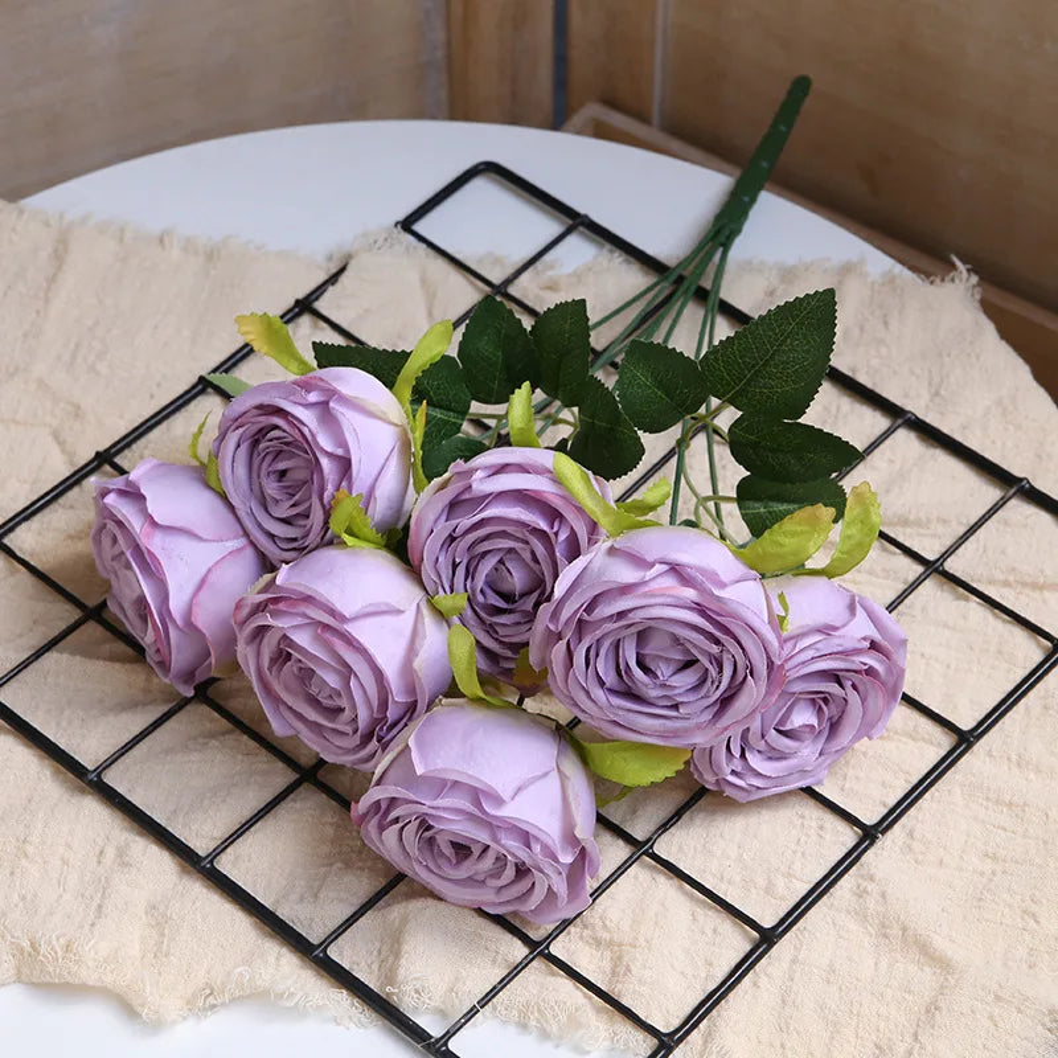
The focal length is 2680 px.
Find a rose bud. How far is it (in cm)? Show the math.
Pixel: (659, 638)
Edge pixels: (537, 619), (778, 656)
Apparent size = √((778 - 537)² + (656 - 619)²) = 244 px
Physical size ≈ 5.9 cm
Depth = focal length × physical size / apparent size = 2680 × 5.9 / 244 = 64.8 cm
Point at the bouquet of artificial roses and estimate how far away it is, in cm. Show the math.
Pixel: (523, 568)
Edge pixels: (113, 594), (873, 541)
Apparent size = √((873 - 113)² + (594 - 541)²) = 762 px
Physical size ≈ 19.4 cm
Depth = focal length × physical size / apparent size = 2680 × 19.4 / 762 = 68.2 cm
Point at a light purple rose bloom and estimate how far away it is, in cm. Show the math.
Pixel: (486, 812)
Edge pixels: (385, 759), (597, 870)
Apparent size = √((597 - 385)² + (870 - 759)²) = 239 px
Physical size ≈ 5.9 cm
Depth = focal length × physical size / apparent size = 2680 × 5.9 / 239 = 66.2 cm
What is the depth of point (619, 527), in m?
0.656
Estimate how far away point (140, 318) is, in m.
0.862
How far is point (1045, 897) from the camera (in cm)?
71.9
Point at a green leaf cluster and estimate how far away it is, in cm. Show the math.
Pixel: (765, 406)
Edge pixels: (638, 340), (844, 512)
Apparent size = √((844 - 638)² + (512 - 340)²) = 268 px
Physical size ≈ 7.0 cm
Depth = focal length × physical size / apparent size = 2680 × 7.0 / 268 = 70.0 cm
